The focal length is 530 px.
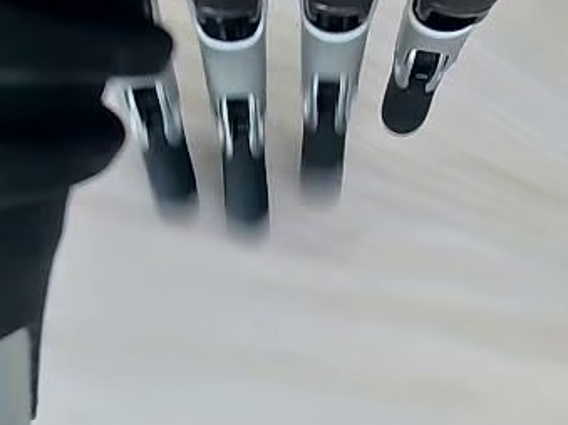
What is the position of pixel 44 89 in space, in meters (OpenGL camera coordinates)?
(-0.020, 0.010, -0.043)

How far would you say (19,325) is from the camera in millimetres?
50

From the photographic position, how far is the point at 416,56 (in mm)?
161

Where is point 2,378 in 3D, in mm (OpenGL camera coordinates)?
(-29, -17, -50)

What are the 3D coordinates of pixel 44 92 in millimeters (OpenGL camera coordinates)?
(-20, 10, -43)

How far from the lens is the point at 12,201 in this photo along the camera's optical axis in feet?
0.141

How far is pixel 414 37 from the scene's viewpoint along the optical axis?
0.500 ft

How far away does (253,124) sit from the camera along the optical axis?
0.169 metres

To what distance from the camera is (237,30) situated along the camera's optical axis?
4.86 inches

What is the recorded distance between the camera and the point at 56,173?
0.045m

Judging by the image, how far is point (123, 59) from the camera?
0.047m

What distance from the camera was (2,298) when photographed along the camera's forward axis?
0.154 feet
